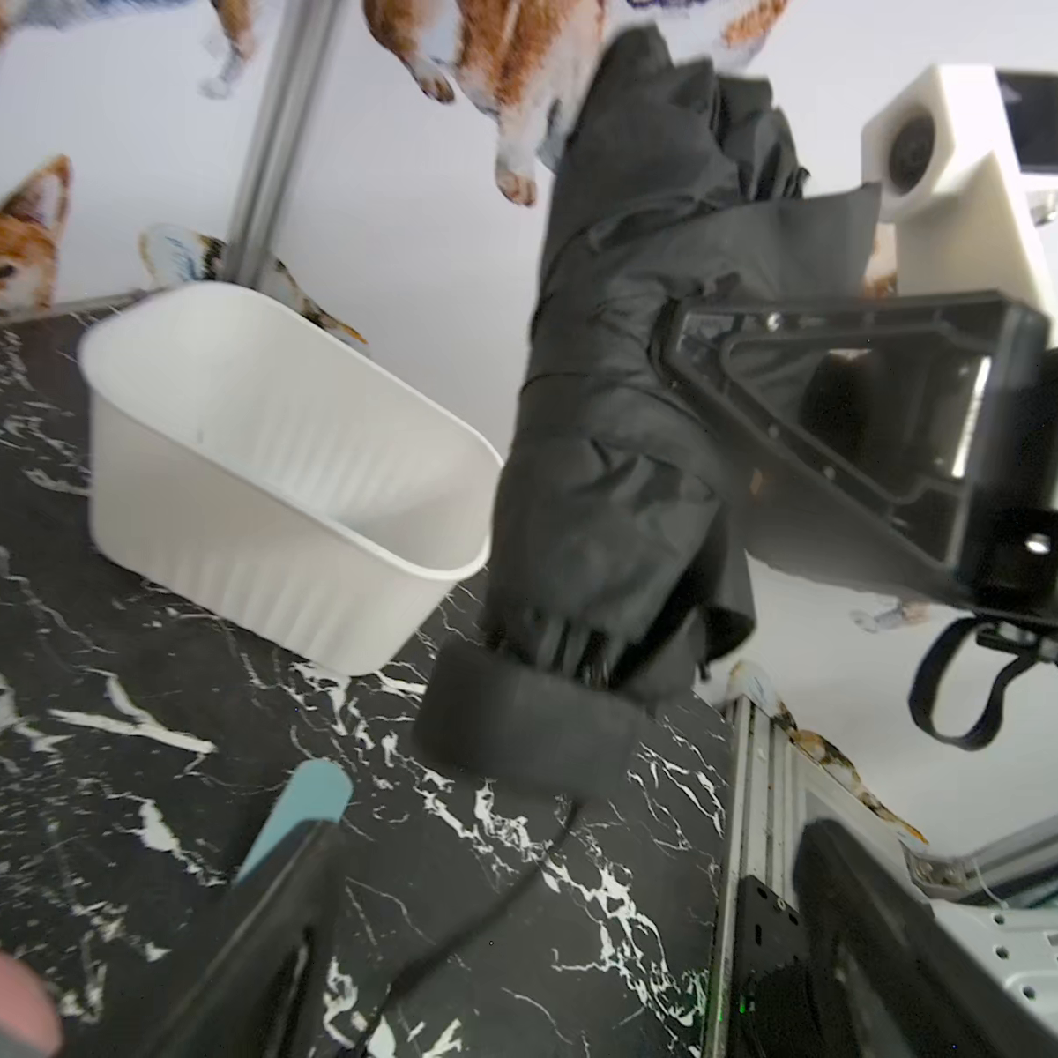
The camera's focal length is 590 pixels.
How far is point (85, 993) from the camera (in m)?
0.257
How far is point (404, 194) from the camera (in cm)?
58.4
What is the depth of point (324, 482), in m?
0.477
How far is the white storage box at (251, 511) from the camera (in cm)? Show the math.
Physical size ≈ 19.1 cm
Endpoints: (203, 607), (339, 342)
Size in the image = sqrt((339 - 203)^2 + (607 - 342)^2) = 298 px
Depth = focal length * physical size / size in the image = 590 * 19.1 / 298 = 37.8 cm
